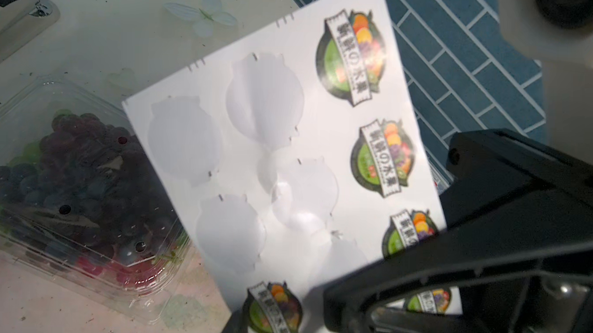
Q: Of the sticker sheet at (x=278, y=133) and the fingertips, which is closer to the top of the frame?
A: The sticker sheet at (x=278, y=133).
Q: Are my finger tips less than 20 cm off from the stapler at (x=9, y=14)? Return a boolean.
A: False
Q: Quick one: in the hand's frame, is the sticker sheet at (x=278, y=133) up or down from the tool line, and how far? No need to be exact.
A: Up by 5 cm.
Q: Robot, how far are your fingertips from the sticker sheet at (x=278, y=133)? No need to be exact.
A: ~5 cm.
